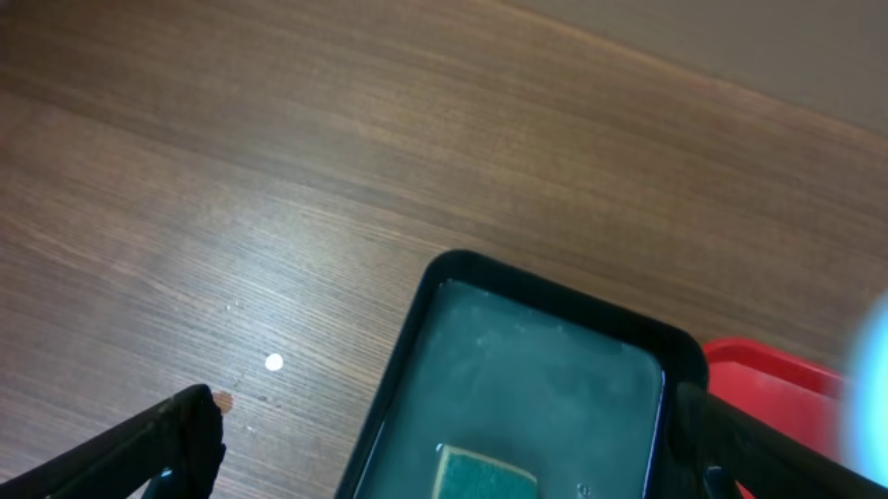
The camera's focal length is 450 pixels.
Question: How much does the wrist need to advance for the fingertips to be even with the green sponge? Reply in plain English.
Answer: About 0.098 metres, forward only.

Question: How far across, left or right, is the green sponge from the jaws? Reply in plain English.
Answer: My estimate is 0.019 metres to the right.

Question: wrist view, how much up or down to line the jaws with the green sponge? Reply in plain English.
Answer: About 0.152 metres down.

